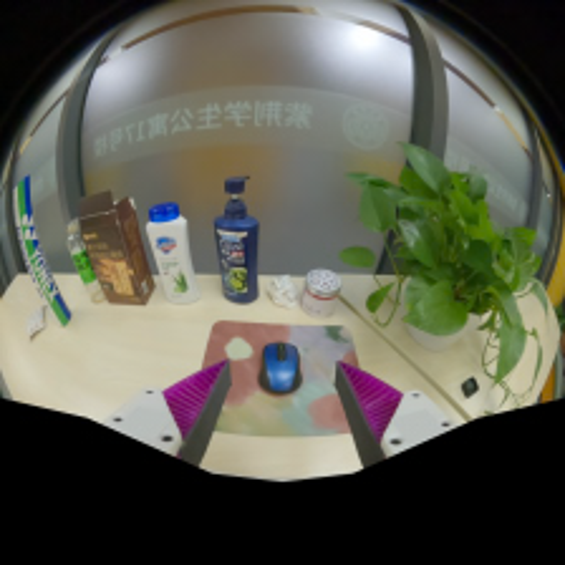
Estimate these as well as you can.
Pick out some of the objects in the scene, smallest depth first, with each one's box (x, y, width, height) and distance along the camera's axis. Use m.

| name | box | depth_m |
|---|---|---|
| colorful mouse pad | [202, 320, 156, 116] | 0.281 |
| brown cardboard box | [78, 192, 76, 113] | 0.295 |
| blue computer mouse | [260, 343, 43, 50] | 0.298 |
| white bottle blue cap | [149, 202, 30, 20] | 0.312 |
| dark blue pump bottle | [214, 177, 46, 126] | 0.343 |
| white round jar | [300, 270, 41, 48] | 0.396 |
| crumpled white tissue | [267, 275, 31, 33] | 0.440 |

